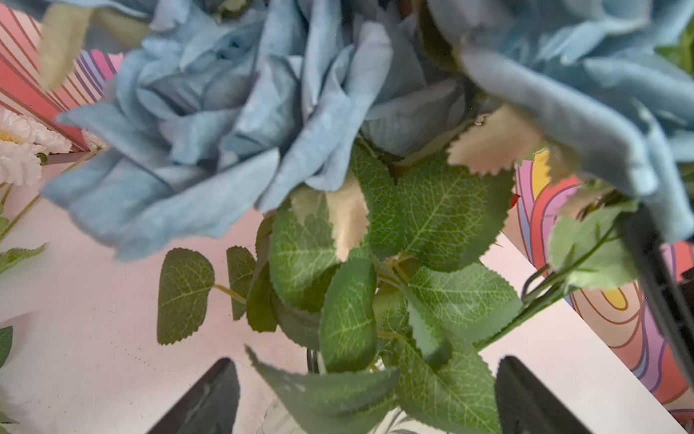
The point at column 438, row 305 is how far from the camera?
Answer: ~135 millimetres
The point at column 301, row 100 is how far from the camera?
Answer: ~72 millimetres
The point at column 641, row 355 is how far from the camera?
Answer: ~560 millimetres
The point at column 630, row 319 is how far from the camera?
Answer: ~560 millimetres
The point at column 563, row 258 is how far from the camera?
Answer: ~149 millimetres
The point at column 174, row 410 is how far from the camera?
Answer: ~81 millimetres
